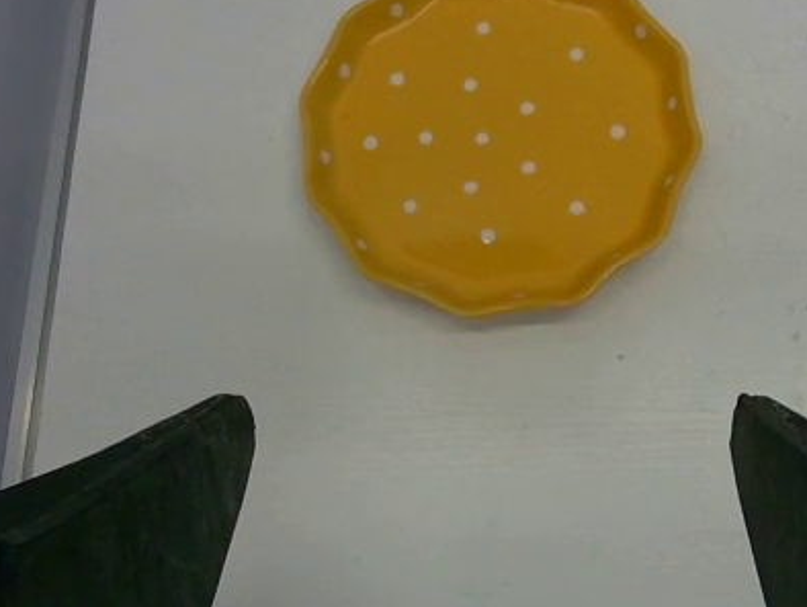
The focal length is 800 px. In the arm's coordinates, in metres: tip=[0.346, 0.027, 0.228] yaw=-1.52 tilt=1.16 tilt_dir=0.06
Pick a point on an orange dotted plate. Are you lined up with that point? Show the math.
Orange dotted plate: pixel (498, 130)
Going straight down, the gripper lands at: (523, 493)
Offset right in the picture ~ -0.011 m
Offset up in the picture ~ 0.176 m
Picture right, in the arm's axes = (cos(yaw), sin(yaw)) = (cos(-1.52), sin(-1.52)) = (0.051, -0.999)
Picture up, in the arm's axes = (-sin(yaw), cos(yaw)) = (0.999, 0.051)
Move = offset right * picture right + offset up * picture up = -0.011 * (0.051, -0.999) + 0.176 * (0.999, 0.051) = (0.175, 0.020) m
Target = tip + move = (0.346, 0.027) + (0.175, 0.020) = (0.521, 0.047) m
Length of the move = sqrt(0.175**2 + 0.020**2) = 0.176 m
Lined up (within 0.02 m)? 0.176 >= 0.02, so no
